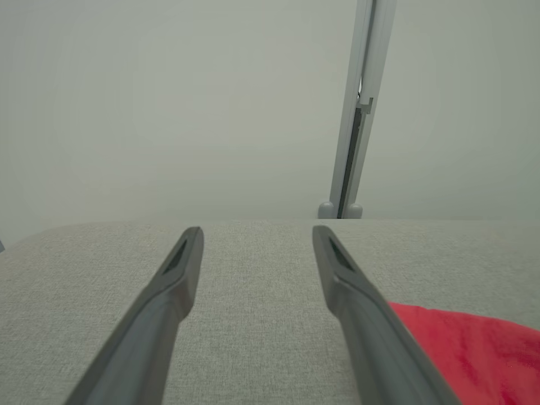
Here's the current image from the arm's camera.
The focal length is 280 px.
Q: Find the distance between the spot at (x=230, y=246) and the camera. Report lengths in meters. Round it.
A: I'd say 0.35m.
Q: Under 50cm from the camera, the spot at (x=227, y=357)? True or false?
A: True
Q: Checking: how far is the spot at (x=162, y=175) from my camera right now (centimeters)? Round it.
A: Approximately 70cm.
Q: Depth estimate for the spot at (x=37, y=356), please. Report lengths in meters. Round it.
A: I'd estimate 0.20m.
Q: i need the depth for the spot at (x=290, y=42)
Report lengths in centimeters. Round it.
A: About 58cm from the camera.
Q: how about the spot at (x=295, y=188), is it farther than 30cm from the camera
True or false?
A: True
